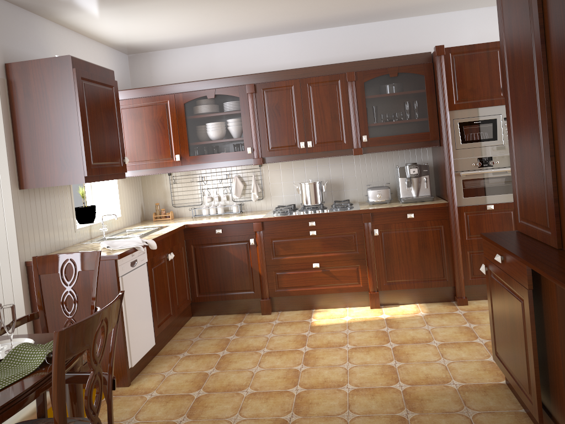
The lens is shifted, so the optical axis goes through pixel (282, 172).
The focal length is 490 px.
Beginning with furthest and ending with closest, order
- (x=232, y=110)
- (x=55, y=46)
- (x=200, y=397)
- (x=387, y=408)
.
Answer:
(x=232, y=110), (x=55, y=46), (x=200, y=397), (x=387, y=408)

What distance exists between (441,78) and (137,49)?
276cm

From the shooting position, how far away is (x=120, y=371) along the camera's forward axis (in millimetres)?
2962

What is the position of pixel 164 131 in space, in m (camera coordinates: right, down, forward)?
(-1.03, -0.37, 4.28)

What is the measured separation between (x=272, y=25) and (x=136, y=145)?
1596 mm

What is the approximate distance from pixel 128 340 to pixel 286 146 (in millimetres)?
1971

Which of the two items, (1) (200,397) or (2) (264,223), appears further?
(2) (264,223)

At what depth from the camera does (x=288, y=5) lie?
3716 mm

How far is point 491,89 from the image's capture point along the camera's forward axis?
3.80 meters

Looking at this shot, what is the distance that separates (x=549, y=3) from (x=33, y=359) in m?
2.21

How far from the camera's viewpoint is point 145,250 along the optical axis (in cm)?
336

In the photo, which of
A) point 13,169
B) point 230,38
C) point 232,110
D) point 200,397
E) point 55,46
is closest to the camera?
point 200,397

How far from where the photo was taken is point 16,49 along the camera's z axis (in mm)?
3126

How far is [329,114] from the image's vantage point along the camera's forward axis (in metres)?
4.09

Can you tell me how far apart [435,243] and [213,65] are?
2.58m

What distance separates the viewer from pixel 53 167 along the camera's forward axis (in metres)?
2.98

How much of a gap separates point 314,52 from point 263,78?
0.67m

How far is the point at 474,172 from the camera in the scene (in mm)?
3832

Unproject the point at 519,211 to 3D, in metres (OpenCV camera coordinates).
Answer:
(1.19, 0.19, 2.45)

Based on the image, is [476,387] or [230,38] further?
[230,38]

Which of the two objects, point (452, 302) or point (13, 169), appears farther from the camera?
point (452, 302)

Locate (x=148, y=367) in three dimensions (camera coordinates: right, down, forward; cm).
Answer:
(-89, 129, 323)

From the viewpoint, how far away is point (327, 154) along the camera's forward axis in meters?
4.13
